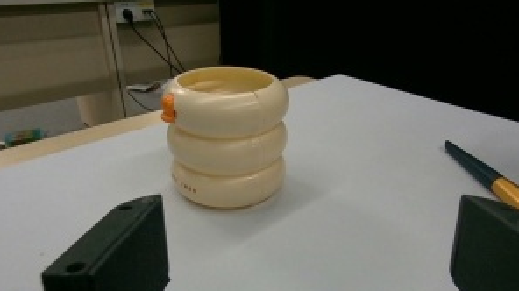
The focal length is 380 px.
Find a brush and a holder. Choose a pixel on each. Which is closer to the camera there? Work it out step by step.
Brush: pixel (511, 190), depth ≈ 34.1 cm
Holder: pixel (227, 137), depth ≈ 28.8 cm
Depths: 28.8 < 34.1
Answer: holder
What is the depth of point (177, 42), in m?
1.755
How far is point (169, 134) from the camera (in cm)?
31.2
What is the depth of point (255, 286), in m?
0.253
